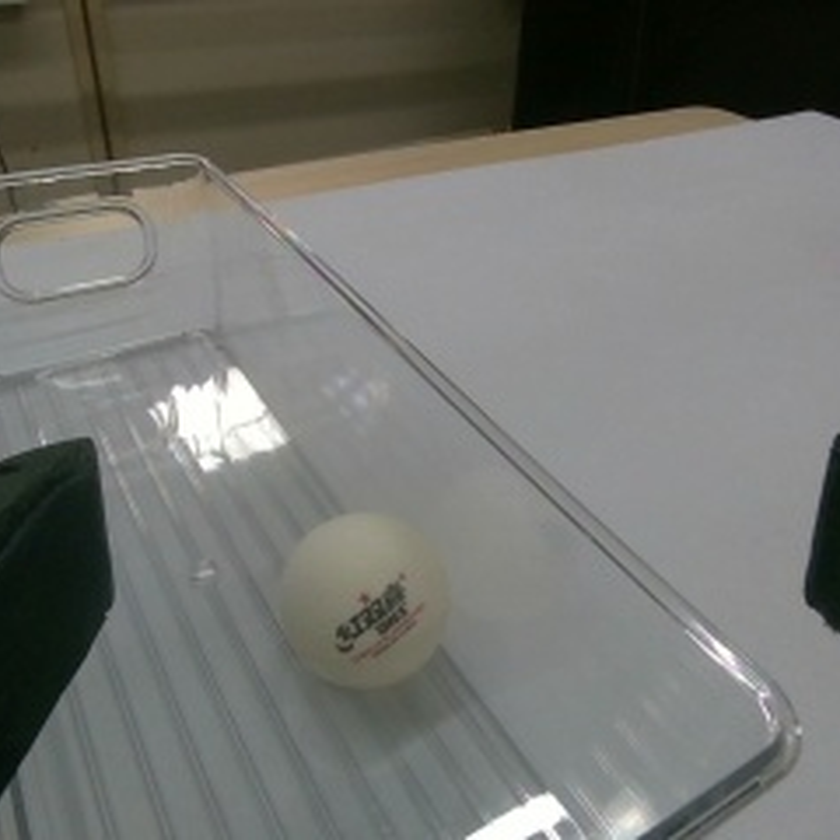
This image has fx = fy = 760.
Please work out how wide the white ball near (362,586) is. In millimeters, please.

Somewhere near 38 mm.

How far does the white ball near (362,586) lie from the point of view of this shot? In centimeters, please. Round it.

Somewhere near 17 cm.

